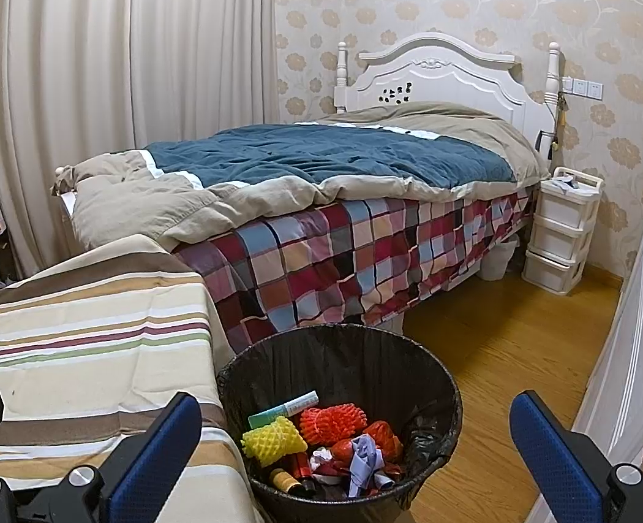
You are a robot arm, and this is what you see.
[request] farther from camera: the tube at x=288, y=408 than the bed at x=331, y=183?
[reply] no
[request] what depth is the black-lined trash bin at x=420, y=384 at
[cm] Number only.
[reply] 43.3
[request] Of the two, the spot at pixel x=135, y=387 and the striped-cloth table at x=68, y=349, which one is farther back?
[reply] striped-cloth table at x=68, y=349
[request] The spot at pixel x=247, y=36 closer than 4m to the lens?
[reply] yes
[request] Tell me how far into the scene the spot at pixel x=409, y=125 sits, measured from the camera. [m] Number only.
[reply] 1.825
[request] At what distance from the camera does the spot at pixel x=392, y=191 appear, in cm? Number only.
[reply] 87.9
